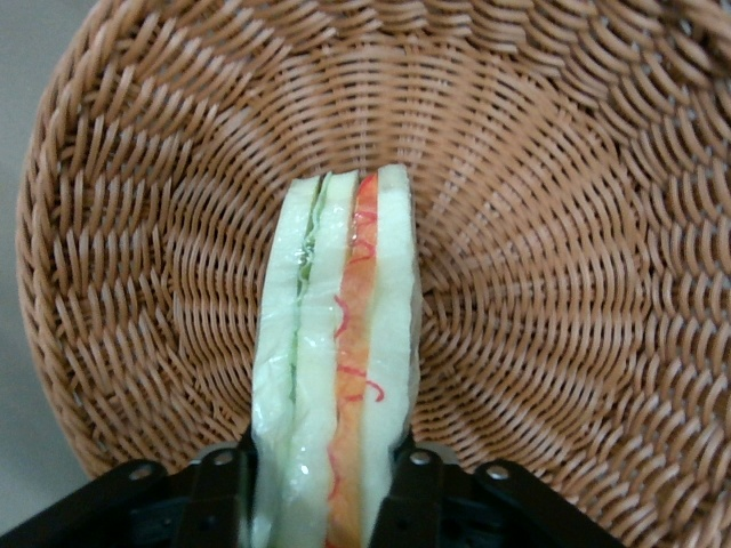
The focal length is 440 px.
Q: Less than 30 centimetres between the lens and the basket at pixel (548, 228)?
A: Yes
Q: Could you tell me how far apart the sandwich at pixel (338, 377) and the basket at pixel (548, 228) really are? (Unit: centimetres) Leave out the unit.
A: 10.9
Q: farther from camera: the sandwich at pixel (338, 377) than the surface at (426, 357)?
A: No
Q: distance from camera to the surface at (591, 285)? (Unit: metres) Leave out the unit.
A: 0.182
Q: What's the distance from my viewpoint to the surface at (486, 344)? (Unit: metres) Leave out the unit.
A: 0.195
